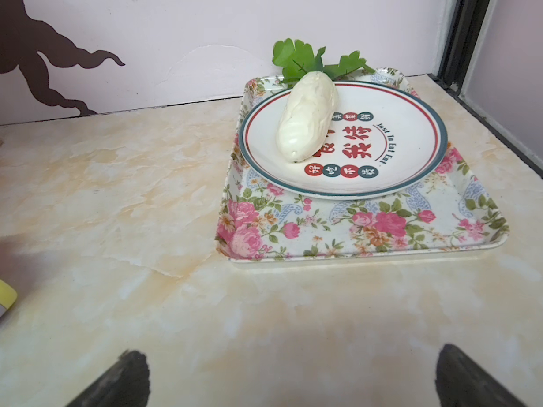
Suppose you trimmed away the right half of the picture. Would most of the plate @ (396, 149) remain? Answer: no
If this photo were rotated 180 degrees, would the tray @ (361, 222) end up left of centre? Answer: yes
